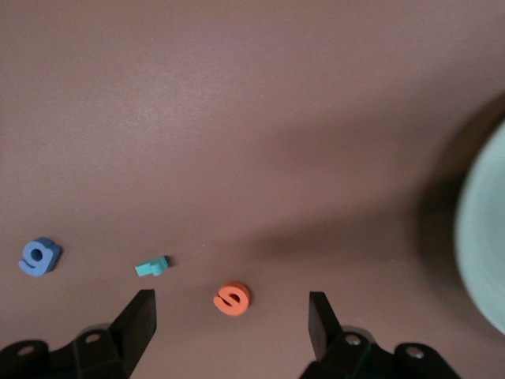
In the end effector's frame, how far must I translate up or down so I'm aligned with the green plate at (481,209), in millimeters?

43 millimeters up.

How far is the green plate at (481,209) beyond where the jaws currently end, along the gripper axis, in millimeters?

~36 millimeters.

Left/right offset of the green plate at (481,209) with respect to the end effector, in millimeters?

158 millimeters right.

